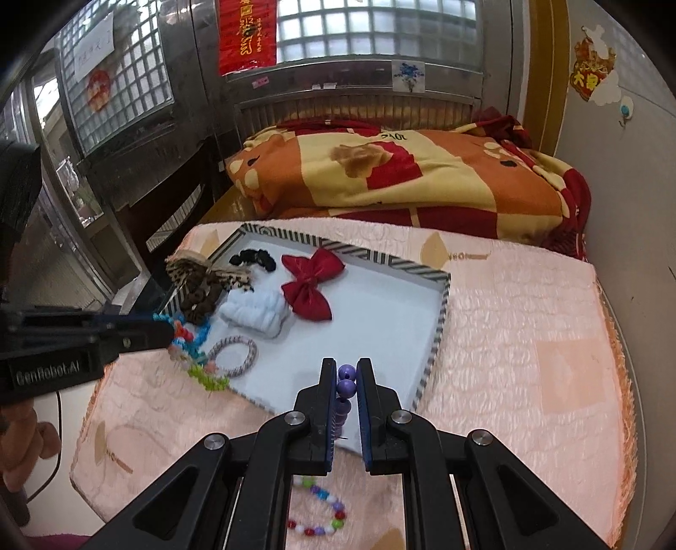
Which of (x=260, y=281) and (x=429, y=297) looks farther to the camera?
(x=260, y=281)

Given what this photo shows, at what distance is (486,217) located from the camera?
13.41 inches

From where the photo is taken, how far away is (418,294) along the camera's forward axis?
32.2 centimetres

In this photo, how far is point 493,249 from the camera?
1.135 ft

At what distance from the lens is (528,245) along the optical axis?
368 mm

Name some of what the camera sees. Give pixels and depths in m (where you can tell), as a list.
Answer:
- grey braided band (235,356)
- red bow (311,284): 0.322 m
- multicoloured bead bracelet (199,360)
- purple bead bracelet (347,383)

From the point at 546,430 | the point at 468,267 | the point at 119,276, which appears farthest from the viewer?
the point at 119,276

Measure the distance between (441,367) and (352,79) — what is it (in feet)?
2.027

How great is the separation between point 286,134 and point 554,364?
66.8 centimetres

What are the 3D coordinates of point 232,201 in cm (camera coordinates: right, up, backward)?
(-25.5, 23.1, -54.7)

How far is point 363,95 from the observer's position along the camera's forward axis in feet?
1.580

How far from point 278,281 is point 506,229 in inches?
14.38

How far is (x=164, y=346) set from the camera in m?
0.138

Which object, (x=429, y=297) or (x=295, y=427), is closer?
(x=295, y=427)

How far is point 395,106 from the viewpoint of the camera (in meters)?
0.496

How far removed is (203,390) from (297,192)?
0.314 meters

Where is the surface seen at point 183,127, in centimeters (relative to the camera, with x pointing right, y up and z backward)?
(-47.2, 51.6, -55.0)

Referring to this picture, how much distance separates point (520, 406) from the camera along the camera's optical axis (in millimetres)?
221
